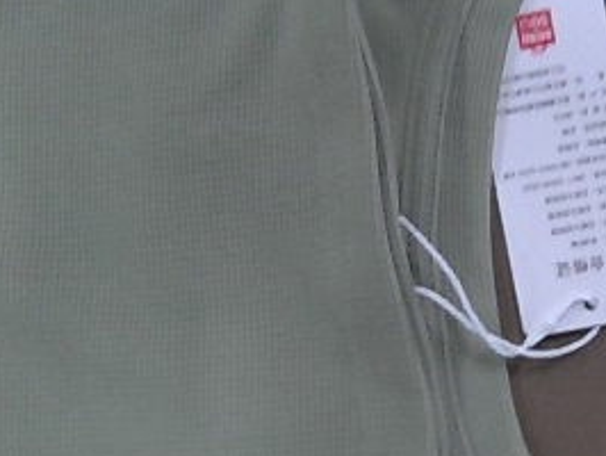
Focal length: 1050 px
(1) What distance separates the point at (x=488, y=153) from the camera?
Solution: about 30.1 centimetres
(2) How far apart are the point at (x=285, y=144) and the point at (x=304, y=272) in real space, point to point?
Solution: about 3.8 centimetres
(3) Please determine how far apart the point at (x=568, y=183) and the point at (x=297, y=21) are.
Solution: about 9.2 centimetres
